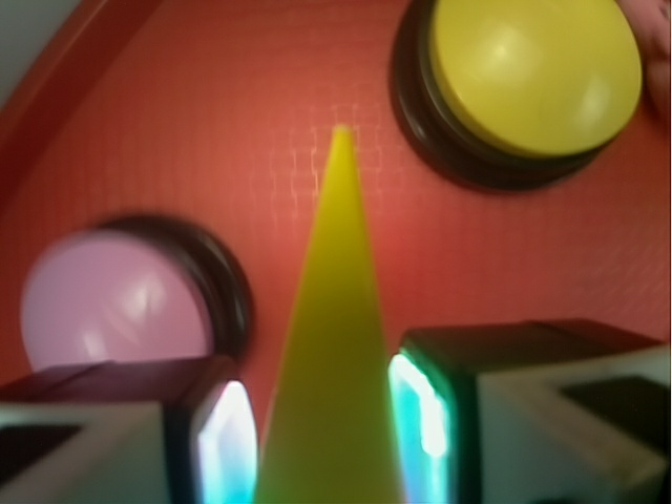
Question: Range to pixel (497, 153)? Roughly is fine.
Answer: Depth: 0.11 meters.

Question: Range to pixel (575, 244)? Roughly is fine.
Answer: Depth: 0.14 meters.

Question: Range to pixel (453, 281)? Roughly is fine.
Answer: Depth: 0.14 meters.

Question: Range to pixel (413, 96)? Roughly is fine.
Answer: Depth: 0.11 meters.

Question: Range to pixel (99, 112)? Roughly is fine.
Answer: Depth: 0.14 meters.

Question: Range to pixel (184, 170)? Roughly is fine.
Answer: Depth: 0.14 meters.

